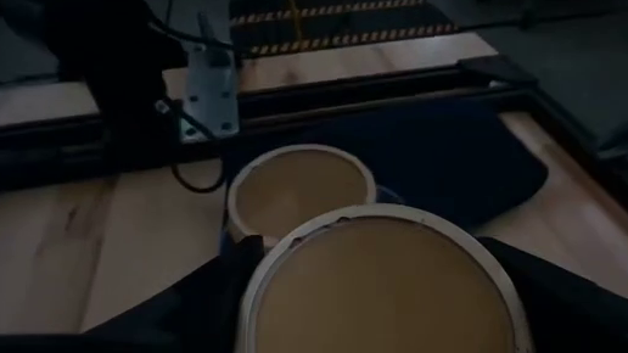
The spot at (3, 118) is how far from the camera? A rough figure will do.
0.4 metres
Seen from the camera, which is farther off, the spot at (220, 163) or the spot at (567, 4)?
the spot at (567, 4)
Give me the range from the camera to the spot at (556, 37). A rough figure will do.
2.3 metres
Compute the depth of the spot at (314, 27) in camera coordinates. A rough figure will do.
2.5 metres
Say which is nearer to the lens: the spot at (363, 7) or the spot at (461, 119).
the spot at (461, 119)
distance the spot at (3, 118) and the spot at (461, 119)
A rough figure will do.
0.5 metres
